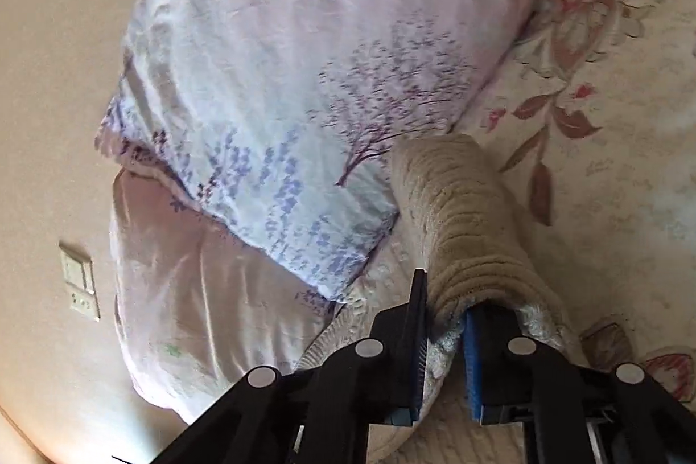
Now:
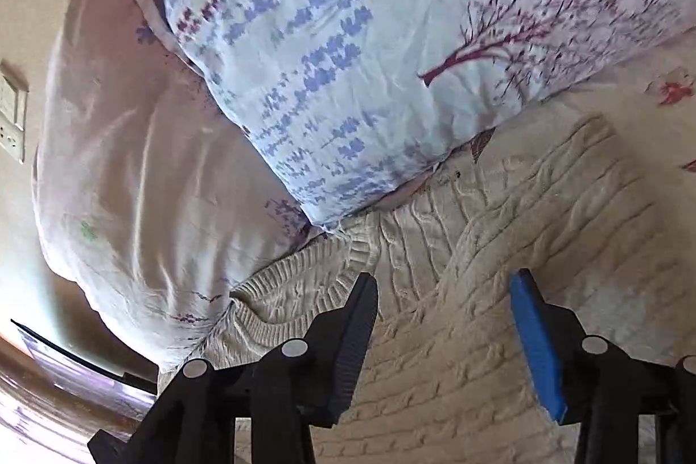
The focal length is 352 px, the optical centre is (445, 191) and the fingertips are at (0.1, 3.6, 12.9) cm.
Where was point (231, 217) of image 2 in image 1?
[274, 312]
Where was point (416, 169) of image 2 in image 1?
[370, 239]
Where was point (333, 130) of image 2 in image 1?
[309, 232]
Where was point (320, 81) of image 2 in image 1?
[289, 206]
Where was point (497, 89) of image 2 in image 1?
[384, 172]
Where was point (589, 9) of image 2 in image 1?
[403, 102]
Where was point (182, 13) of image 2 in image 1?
[198, 187]
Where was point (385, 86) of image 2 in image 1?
[322, 197]
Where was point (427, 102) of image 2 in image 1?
[349, 197]
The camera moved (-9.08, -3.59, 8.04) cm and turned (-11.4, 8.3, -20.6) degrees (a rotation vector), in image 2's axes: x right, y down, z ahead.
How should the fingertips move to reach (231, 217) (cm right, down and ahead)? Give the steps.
Match in image 1: (274, 312)
Lens distortion: too large to triangulate
Estimated depth ≈ 24.7 cm
Right of the camera ≈ -17.3 cm
Down from the camera ≈ 2.1 cm
Offset = (right, down, depth) - fingertips = (-17.3, 2.1, 24.7) - (0.1, 3.6, 12.9) = (-17.4, -1.5, 11.8) cm
Is that point where the fingertips would close? no
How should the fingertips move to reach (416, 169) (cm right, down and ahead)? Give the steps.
Match in image 1: (370, 239)
Lens distortion: small
Without the rotation = (370, 239) rotated by (11.4, -8.3, 20.6) degrees = (315, 130)
Shift in x = 315 - 416 = -101 px
Pixels from centre = 315 - 445 = -130 px
Depth = (focal length · move right - pixels from centre · move ahead) / shift = (352 · (-9.08) - (-130) · 8.04) / (-101) = (-3196.16 - (-1045.2)) / (-101) = -2150.96 / (-101) = 21.3 cm
Right of the camera = (x - centre x) · depth / focal length = (416 - 445) · 21.3 / 352 = -1.8 cm
Down from the camera = (y - centre y) · depth / focal length = (169 - 191) · 21.3 / 352 = -1.3 cm
Offset = (right, down, depth) - fingertips = (-1.8, -1.3, 21.3) - (0.1, 3.6, 12.9) = (-1.9, -4.9, 8.4) cm
Is that point where the fingertips would close? no
